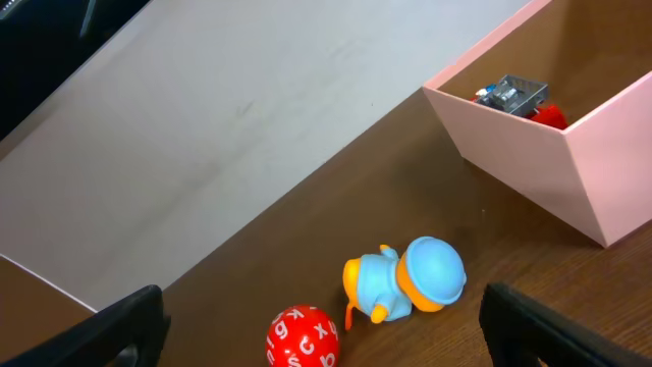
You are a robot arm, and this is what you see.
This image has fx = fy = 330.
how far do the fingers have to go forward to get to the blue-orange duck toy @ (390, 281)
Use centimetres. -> That'd be 14.2 centimetres.
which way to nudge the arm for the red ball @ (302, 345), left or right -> Left, no doubt.
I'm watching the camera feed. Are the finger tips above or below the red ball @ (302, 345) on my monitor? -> In the picture, the finger tips are above the red ball @ (302, 345).
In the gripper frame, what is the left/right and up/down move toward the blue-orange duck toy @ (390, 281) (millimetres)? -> You'd move 54 millimetres to the right and 123 millimetres down.
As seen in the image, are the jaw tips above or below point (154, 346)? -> The jaw tips appear above point (154, 346) in the image.
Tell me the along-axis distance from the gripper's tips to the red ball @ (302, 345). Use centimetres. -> About 10.8 centimetres.
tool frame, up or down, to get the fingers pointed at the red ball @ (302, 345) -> In the end effector's frame, the vertical direction toward the red ball @ (302, 345) is down.
